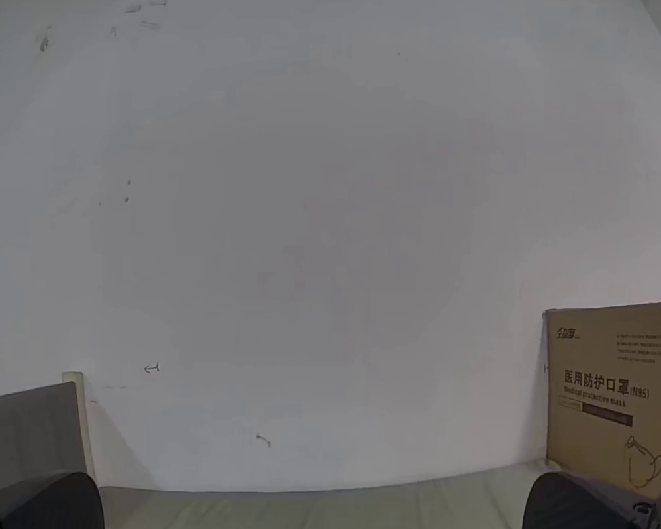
the spot at pixel [418, 428] camera range = 1.050 meters
the spot at pixel [418, 428] → the spot at pixel [591, 252] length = 0.883 meters
measured depth of the spot at pixel [364, 242] = 1.132 meters
the spot at pixel [591, 252] distance to camera = 1.172 meters
